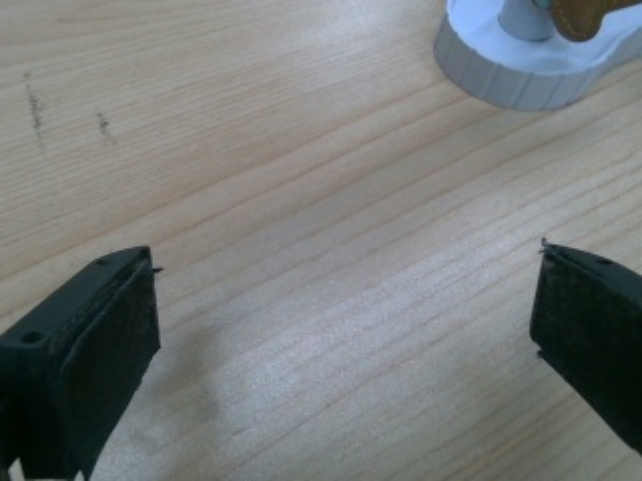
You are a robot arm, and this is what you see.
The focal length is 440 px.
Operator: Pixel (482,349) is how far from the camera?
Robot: Approx. 11.3 cm.
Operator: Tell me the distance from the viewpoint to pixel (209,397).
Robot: Approx. 10.4 cm.
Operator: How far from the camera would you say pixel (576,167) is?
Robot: Approx. 14.1 cm.
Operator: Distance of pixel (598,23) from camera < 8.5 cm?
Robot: No.
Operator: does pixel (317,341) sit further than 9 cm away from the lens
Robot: Yes.
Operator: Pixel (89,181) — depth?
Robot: Approx. 13.1 cm.
